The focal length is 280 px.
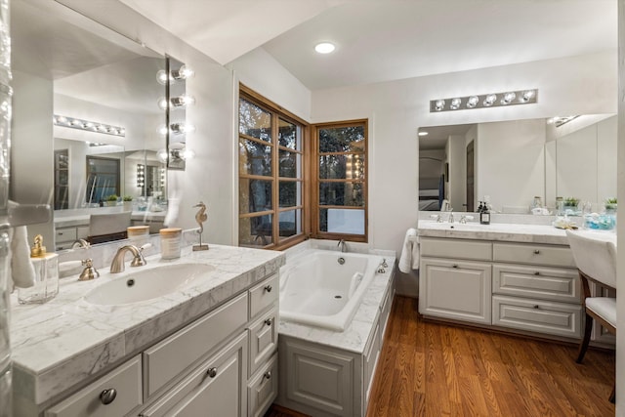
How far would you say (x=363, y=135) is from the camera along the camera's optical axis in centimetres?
338

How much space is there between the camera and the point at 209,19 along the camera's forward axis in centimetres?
156

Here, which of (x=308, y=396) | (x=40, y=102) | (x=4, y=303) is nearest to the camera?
(x=4, y=303)

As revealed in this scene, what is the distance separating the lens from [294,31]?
2.19 m

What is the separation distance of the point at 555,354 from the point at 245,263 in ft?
8.04

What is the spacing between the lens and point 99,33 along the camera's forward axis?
4.15ft

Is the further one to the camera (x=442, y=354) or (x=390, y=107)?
(x=390, y=107)

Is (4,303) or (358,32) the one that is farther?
(358,32)

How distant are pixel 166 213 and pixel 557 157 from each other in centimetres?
338

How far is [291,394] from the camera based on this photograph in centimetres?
157

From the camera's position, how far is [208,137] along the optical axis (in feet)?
6.21

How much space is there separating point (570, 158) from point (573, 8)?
1.30 m

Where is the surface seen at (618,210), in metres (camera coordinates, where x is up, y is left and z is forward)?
(0.00, -0.66, 0.60)

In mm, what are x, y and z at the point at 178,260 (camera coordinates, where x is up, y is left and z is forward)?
(-267, 693, 1429)

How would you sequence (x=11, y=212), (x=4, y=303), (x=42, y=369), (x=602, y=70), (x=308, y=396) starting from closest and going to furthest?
1. (x=4, y=303)
2. (x=42, y=369)
3. (x=11, y=212)
4. (x=308, y=396)
5. (x=602, y=70)

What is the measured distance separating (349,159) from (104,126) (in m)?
2.59

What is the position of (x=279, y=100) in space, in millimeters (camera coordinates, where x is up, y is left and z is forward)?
(1086, 328, 2773)

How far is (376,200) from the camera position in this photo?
328 centimetres

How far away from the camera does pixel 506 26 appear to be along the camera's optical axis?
6.95 feet

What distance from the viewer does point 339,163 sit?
3504 millimetres

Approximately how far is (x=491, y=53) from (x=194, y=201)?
112 inches

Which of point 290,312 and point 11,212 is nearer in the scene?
point 11,212

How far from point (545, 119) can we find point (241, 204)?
2989mm
